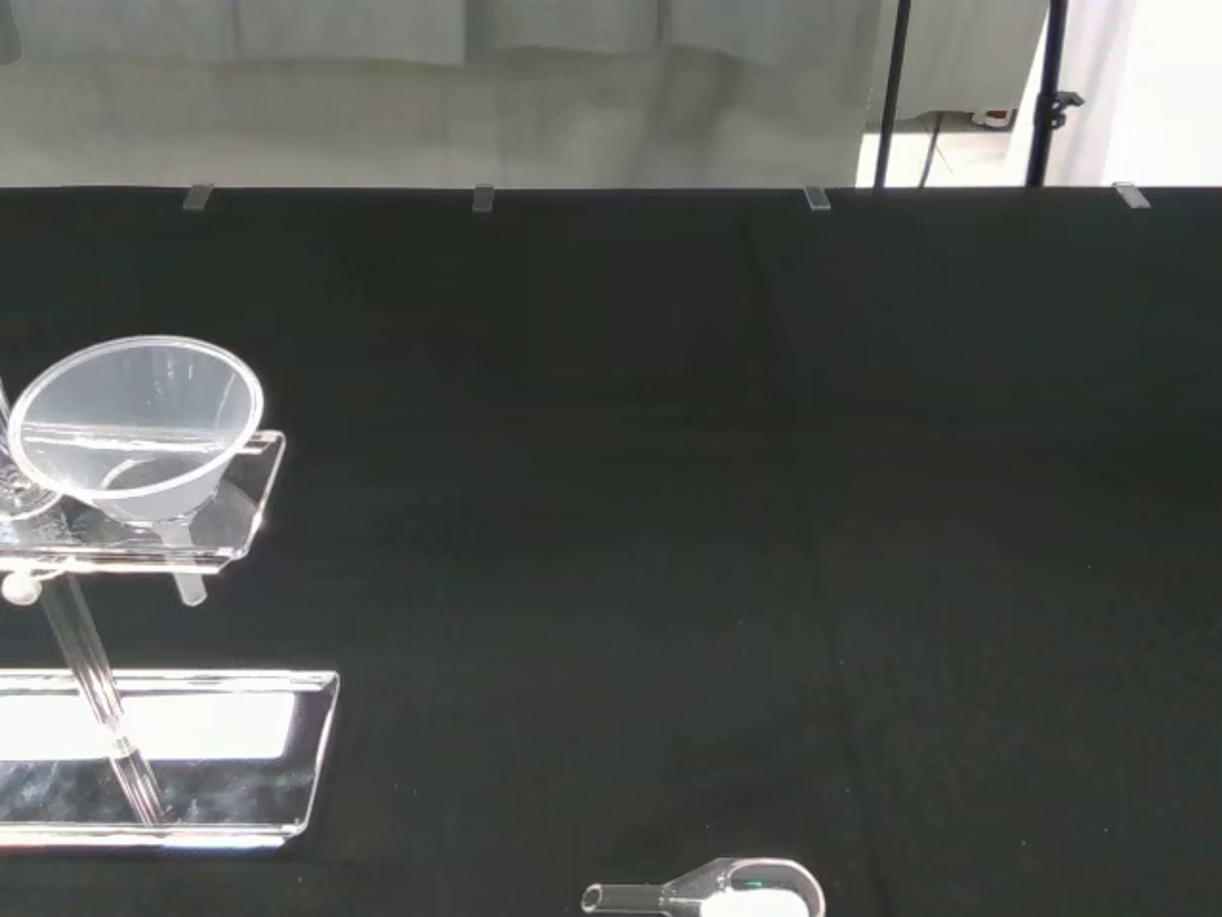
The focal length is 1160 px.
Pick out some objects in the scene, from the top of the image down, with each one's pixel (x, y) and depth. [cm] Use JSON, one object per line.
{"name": "clear plastic cup", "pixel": [140, 430], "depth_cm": 48.5}
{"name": "clear acrylic stand", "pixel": [92, 753], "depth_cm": 58.3}

